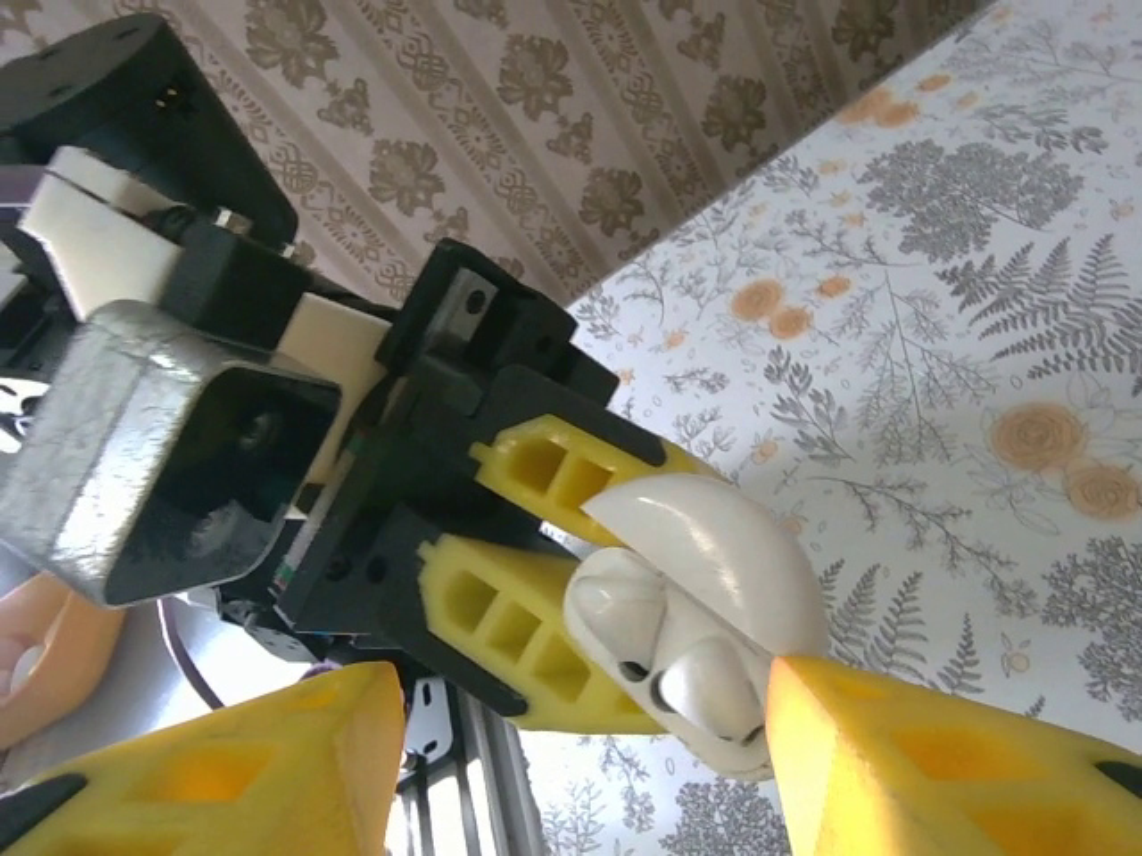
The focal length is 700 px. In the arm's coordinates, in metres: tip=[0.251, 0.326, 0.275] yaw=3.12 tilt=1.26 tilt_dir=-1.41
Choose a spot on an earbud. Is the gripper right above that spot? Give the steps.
Earbud: at (707, 687)
Going straight down, the gripper lands at: (672, 756)
Gap right in the picture: about 0.009 m
Gap up in the picture: about 0.007 m
Picture right, in the arm's axes = (cos(yaw), sin(yaw)) = (cos(3.12), sin(3.12)) = (-1.000, 0.022)
Picture up, in the arm's axes = (-sin(yaw), cos(yaw)) = (-0.022, -1.000)
Move = gap right * picture right + gap up * picture up = 0.009 * (-1.000, 0.022) + 0.007 * (-0.022, -1.000) = (-0.009, -0.007) m
Goal = tip + move = (0.251, 0.326) + (-0.009, -0.007) = (0.242, 0.319) m
Length of the move = sqrt((-0.009)^2 + (-0.007)^2) = 0.011 m
Lined up (within 0.02 m)? 0.011 < 0.02, so yes
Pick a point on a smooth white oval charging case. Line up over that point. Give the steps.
Smooth white oval charging case: at (711, 592)
Going straight down, the gripper lands at: (672, 756)
Gap right in the picture: about 0.017 m
Gap up in the picture: about 0.013 m
Picture right, in the arm's axes = (cos(yaw), sin(yaw)) = (cos(3.12), sin(3.12)) = (-1.000, 0.022)
Picture up, in the arm's axes = (-sin(yaw), cos(yaw)) = (-0.022, -1.000)
Move = gap right * picture right + gap up * picture up = 0.017 * (-1.000, 0.022) + 0.013 * (-0.022, -1.000) = (-0.017, -0.013) m
Goal = tip + move = (0.251, 0.326) + (-0.017, -0.013) = (0.234, 0.313) m
Length of the move = sqrt((-0.017)^2 + (-0.013)^2) = 0.021 m
Lined up already (within 0.02 m)? 0.021 >= 0.02, so no
